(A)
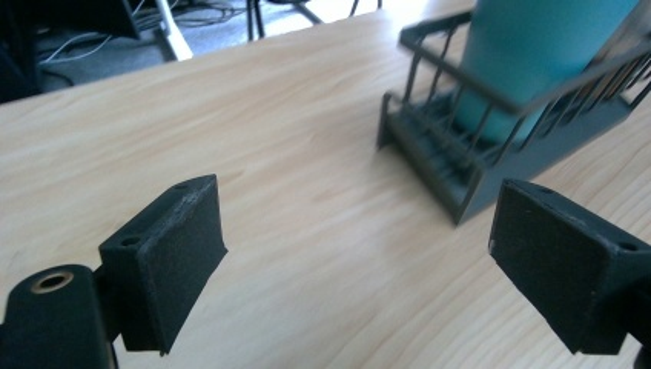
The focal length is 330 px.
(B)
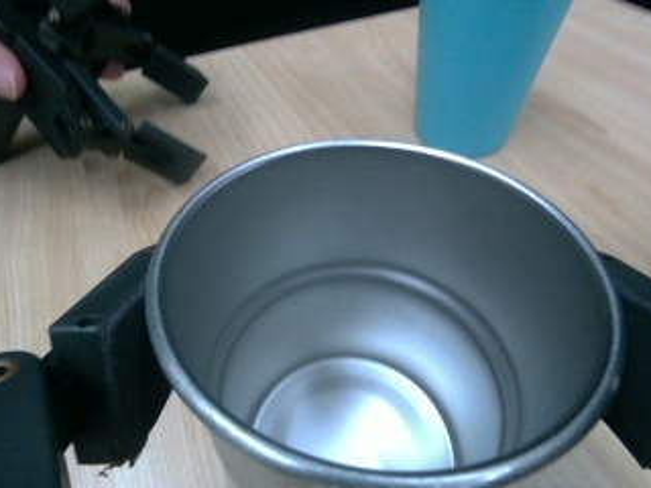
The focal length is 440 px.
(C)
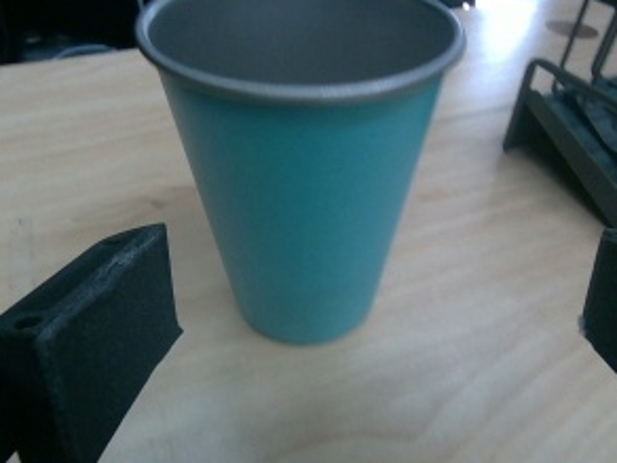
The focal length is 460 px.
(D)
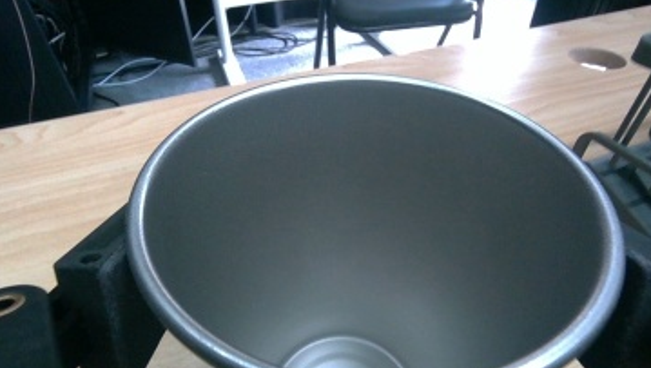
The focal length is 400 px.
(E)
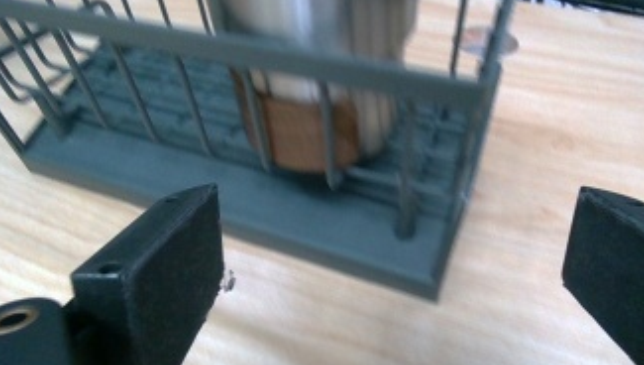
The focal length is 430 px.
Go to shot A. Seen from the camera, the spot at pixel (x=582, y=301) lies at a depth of 2.7 inches.
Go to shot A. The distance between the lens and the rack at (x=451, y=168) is 9.4 inches.
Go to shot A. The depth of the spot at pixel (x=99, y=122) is 12.0 inches.
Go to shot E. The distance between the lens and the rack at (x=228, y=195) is 8.0 inches.
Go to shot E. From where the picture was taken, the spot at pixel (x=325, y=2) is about 4.6 inches away.
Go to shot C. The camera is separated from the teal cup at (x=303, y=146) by 4.1 inches.
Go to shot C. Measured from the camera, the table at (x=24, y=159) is 10.6 inches away.
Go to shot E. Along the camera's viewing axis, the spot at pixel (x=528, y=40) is 12.7 inches out.
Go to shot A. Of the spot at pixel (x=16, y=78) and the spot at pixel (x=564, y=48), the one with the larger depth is the spot at pixel (x=16, y=78).
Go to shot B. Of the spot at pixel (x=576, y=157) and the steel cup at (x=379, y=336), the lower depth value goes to the steel cup at (x=379, y=336).
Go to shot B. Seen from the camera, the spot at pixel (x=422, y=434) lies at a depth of 4.7 inches.
